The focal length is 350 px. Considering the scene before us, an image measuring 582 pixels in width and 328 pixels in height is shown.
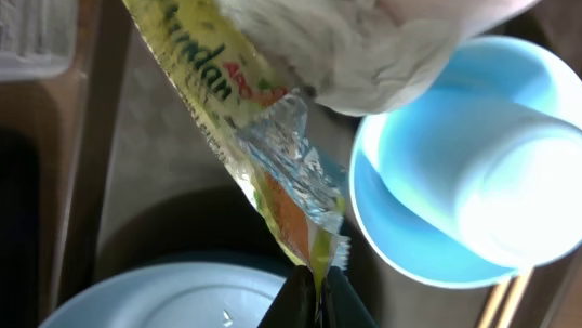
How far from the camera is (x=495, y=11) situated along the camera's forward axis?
11.0 centimetres

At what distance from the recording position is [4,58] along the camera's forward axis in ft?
0.461

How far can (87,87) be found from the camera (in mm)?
193

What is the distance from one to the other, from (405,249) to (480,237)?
6.0cm

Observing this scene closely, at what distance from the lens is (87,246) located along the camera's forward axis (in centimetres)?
21.5

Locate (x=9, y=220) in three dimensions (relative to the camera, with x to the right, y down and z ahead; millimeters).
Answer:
(-148, 29, 193)

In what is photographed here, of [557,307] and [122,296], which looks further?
[557,307]

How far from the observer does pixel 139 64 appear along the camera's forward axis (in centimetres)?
19.1

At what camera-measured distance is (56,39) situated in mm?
169

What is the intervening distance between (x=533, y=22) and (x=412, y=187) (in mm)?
122

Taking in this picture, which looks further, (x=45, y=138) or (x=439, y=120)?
(x=45, y=138)

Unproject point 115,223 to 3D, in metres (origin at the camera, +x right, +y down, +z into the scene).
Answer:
(-0.103, 0.035, 0.212)

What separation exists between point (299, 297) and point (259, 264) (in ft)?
0.447

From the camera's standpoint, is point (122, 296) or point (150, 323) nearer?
point (122, 296)

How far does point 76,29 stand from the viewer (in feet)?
0.600

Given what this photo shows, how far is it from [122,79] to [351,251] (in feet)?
0.538

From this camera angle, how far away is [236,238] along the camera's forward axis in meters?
0.215

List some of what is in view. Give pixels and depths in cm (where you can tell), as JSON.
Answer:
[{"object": "yellow-green packet", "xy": [235, 127]}, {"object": "crumpled wrapper", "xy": [321, 29]}, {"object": "light-blue bowl", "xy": [506, 73], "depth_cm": 16.0}]
